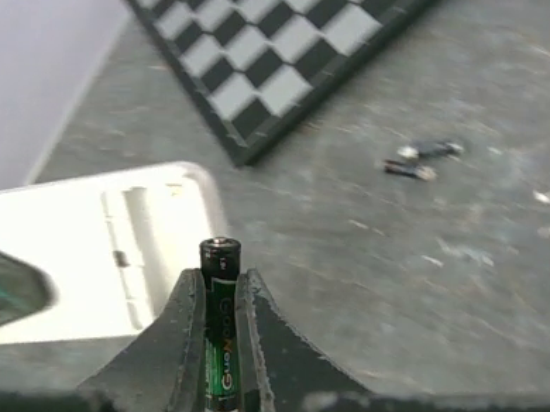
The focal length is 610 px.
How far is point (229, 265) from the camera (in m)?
0.14
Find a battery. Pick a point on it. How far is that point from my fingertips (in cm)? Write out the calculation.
Where the fingertips would meet: at (223, 281), depth ≈ 15.0 cm
Battery: at (217, 249), depth ≈ 14.2 cm
Forward = object depth − fingertip depth = 14.2 − 15.0 = -0.8 cm
Right of the fingertips ≈ -0.1 cm
Down from the fingertips ≈ -0.8 cm
Total distance = √(forward² + right² + down²) = √((-0.8)² + (-0.1)² + (-0.8)²) = 1.1 cm
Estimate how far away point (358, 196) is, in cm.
44.5
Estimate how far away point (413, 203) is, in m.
0.42
